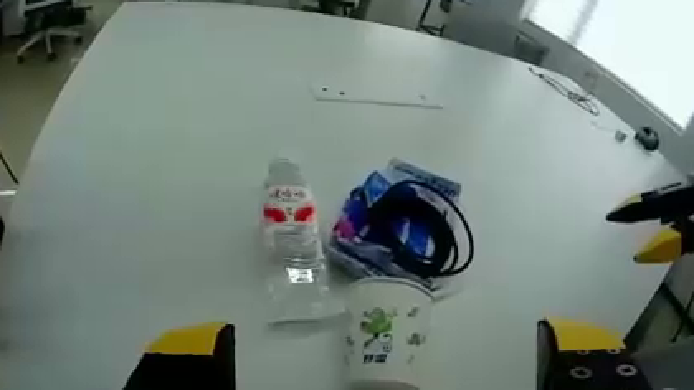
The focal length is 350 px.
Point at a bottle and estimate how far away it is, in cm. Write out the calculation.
Location: (298, 285)
Opposite edges: (264, 242), (320, 235)
Apparent span = sqrt((320 - 264)^2 + (242 - 235)^2) = 56 px
Real span: about 4.7 cm
Depth = focal length * real span / apparent span = 350 * 4.7 / 56 = 29.4 cm
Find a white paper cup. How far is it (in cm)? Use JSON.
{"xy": [389, 309], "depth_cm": 24.2}
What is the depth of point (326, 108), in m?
0.57
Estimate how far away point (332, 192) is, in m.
0.41
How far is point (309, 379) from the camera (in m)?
0.23
